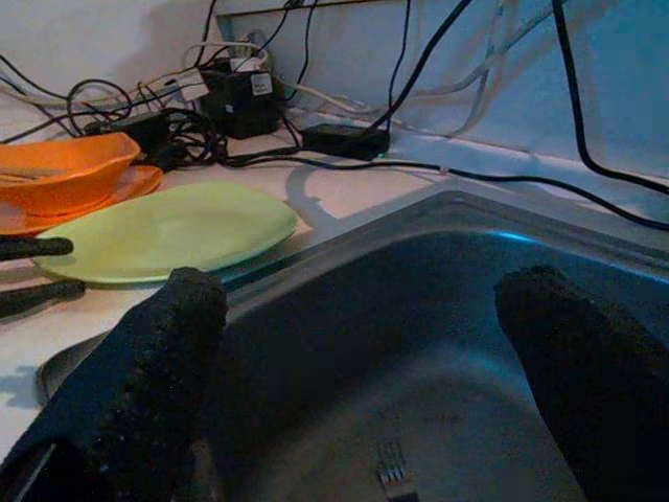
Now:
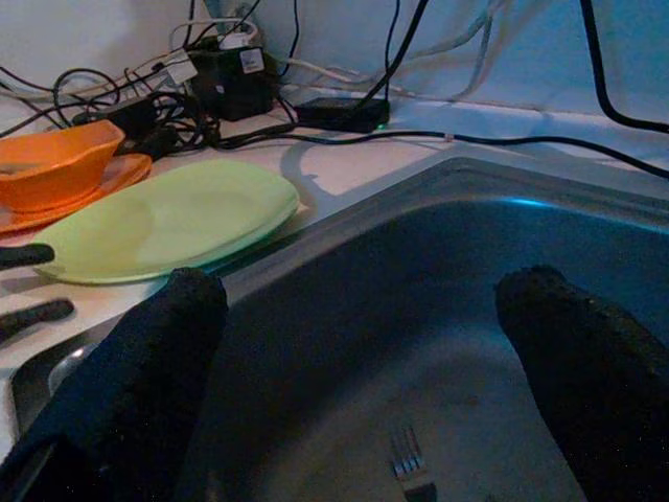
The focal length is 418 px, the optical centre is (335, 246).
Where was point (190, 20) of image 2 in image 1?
[204, 41]
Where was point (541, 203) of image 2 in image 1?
[527, 238]
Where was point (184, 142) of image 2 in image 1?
[193, 158]
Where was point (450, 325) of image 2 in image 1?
[436, 346]
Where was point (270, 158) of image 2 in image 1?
[275, 179]
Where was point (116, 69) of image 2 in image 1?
[129, 82]
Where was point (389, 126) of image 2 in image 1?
[388, 155]
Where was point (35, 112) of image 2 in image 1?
[47, 118]
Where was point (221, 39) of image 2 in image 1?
[233, 62]
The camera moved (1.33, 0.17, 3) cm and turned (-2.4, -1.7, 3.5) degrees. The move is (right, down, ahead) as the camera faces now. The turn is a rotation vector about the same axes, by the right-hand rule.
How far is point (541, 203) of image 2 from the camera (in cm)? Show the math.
In image 1: (527, 238)
Lens distortion: small
Corrected for the turn = (527, 238) rotated by (2.4, 1.7, -3.5) degrees = (541, 208)
Disparity in y = 208 - 203 = 5 px, too small to triangulate
Estimated depth ≈ 35.2 cm
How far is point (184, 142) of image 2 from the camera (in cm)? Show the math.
In image 1: (193, 158)
Lens distortion: small
Corrected for the turn = (193, 158) rotated by (2.4, 1.7, -3.5) degrees = (200, 149)
Disparity in x = 200 - 184 = 16 px
Pixels from centre = 200 - 335 = -135 px
Depth = (focal length * move right - pixels from centre * move ahead) / disparity = (418 * 1.33 - (-135) * 3) / 16 = (555.94 - (-405)) / 16 = 960.94 / 16 = 60.1 cm
